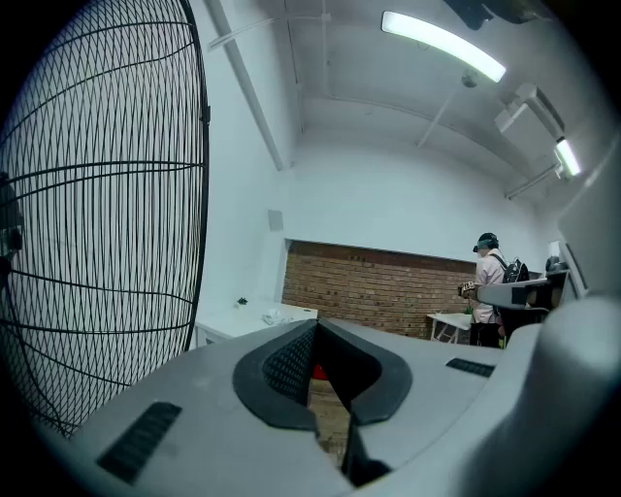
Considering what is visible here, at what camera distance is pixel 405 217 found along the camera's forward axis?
1403 millimetres

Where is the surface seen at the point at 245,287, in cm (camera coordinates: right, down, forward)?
(-51.4, 31.0, 106.7)

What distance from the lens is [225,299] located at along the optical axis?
0.819 metres

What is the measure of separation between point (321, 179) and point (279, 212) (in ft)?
2.050

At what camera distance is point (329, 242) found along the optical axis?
1420 millimetres

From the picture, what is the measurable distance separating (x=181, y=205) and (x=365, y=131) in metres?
2.195

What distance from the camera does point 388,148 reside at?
155.2 centimetres

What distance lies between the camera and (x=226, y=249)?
2.643 feet

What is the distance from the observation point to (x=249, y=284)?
1.130 meters

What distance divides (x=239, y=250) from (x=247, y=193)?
40.6 centimetres

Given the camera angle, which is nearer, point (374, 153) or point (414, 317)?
point (414, 317)

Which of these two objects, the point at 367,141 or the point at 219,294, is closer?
the point at 219,294

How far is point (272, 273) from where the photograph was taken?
4.465ft

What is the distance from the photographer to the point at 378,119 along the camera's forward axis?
1366 millimetres

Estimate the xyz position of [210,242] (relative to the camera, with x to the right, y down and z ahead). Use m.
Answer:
(-0.519, -0.031, 0.660)

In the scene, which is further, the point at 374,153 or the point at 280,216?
the point at 374,153

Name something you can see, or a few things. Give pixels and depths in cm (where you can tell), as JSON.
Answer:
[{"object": "fan", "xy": [108, 215]}, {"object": "pack", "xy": [274, 316], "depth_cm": 81.0}]

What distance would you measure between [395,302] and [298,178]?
173.5cm
